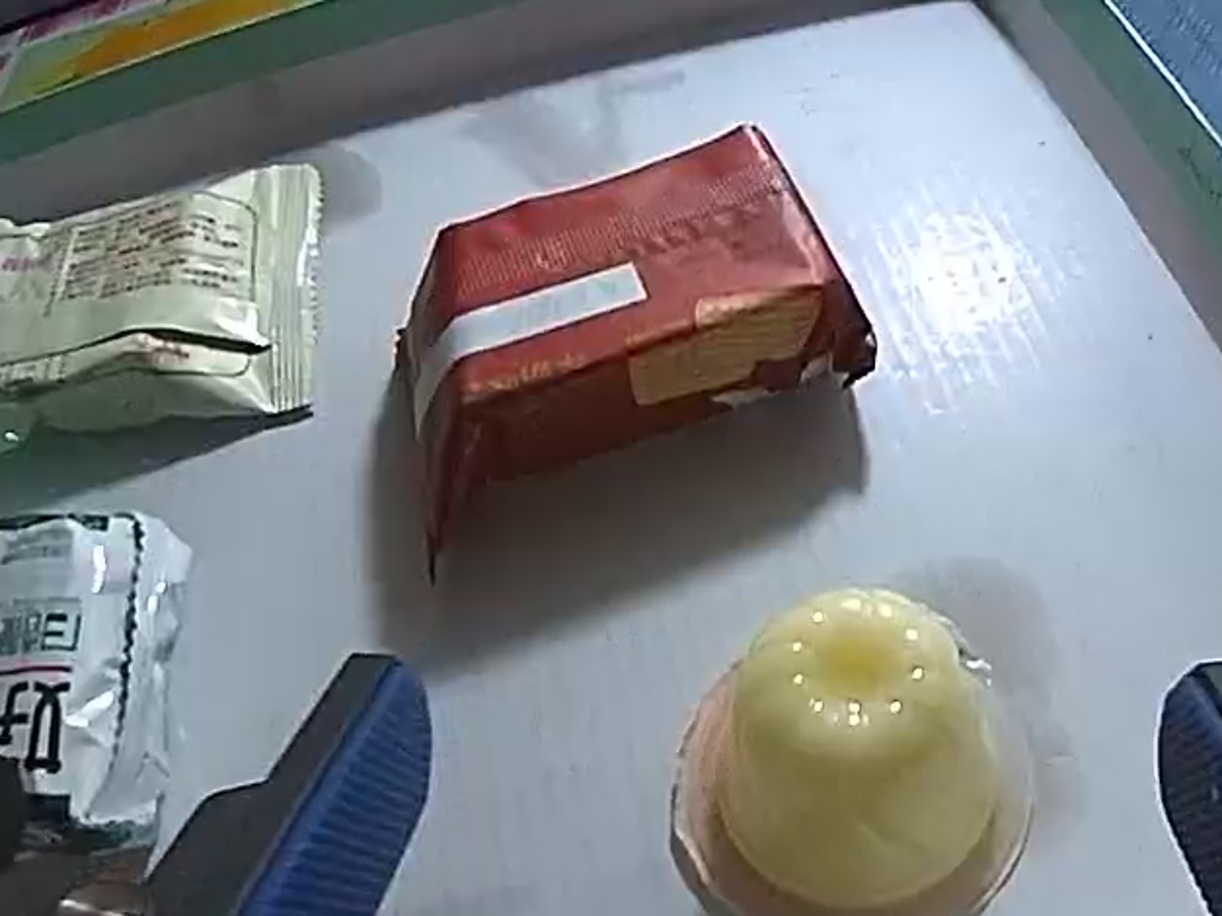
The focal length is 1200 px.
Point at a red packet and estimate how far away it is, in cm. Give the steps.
Position in the image: (624, 318)
Opposite edges: (409, 412), (819, 226)
Size in the image = sqrt((819 - 409)^2 + (412 - 226)^2) = 450 px
True size ≈ 7.2 cm
Distance from the camera = focal length * true size / size in the image = 1200 * 7.2 / 450 = 19.2 cm
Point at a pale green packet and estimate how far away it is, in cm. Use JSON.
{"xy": [139, 312], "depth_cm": 20.6}
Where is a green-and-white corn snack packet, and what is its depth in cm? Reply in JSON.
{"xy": [2, 671], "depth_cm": 14.7}
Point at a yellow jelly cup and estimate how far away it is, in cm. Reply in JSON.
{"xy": [862, 788], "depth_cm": 12.6}
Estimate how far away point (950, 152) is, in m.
0.24
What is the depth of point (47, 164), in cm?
25.2
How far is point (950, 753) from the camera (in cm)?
12.8
